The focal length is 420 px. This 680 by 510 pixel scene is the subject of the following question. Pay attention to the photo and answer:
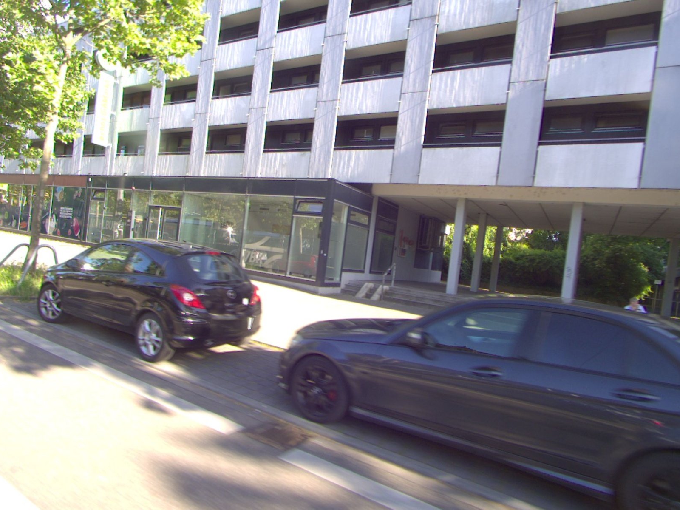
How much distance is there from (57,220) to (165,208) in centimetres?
1028

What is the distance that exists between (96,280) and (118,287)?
0.56 m

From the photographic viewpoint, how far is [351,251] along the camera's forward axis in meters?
37.1

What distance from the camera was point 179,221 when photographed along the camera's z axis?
1968 cm

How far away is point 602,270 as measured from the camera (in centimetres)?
2802

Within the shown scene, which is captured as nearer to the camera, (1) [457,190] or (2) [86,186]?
(1) [457,190]

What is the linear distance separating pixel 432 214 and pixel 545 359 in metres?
20.4

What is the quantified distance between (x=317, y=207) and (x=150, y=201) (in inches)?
346

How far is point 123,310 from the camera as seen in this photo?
5381 mm

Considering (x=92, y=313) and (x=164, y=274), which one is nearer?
(x=164, y=274)

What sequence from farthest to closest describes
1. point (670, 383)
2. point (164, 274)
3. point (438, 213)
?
point (438, 213) → point (164, 274) → point (670, 383)

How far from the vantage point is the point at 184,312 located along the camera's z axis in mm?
5027

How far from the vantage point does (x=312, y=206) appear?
18.8 m

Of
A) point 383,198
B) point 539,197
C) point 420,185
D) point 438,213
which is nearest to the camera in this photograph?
point 539,197

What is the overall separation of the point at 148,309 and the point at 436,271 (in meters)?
24.0

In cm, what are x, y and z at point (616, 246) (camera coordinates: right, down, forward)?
(1705, -49, 2631)

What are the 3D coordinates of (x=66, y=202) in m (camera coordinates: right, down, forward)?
(-16.40, -3.02, 24.84)

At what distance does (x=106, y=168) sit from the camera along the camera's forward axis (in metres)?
26.6

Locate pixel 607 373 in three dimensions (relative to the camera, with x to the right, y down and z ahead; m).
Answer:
(1.83, 0.78, 2.89)

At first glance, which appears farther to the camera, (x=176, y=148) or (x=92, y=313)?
(x=176, y=148)

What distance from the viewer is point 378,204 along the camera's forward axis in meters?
19.1

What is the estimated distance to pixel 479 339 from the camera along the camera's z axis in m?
4.86

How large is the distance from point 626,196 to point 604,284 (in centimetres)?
1549
